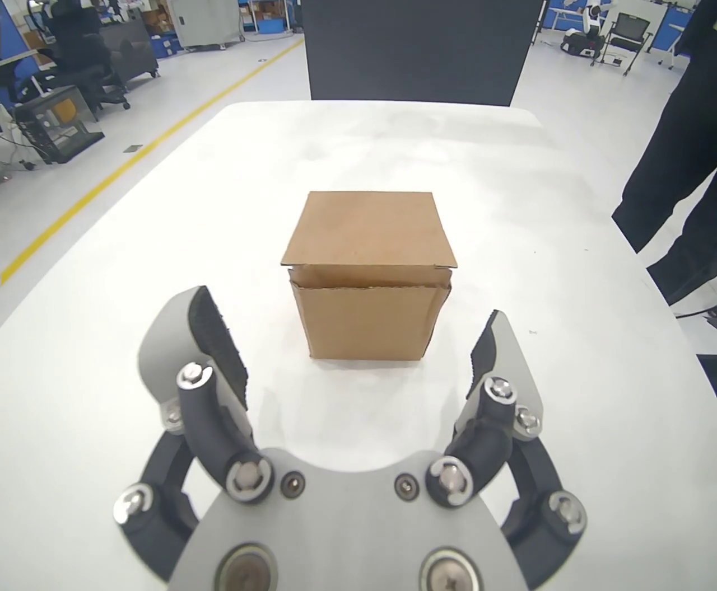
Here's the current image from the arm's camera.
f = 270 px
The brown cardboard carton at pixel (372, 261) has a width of 3.1 inches.
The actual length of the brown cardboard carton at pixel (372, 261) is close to 4.4 inches.
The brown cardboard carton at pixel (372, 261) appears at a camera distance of 5.0 inches.
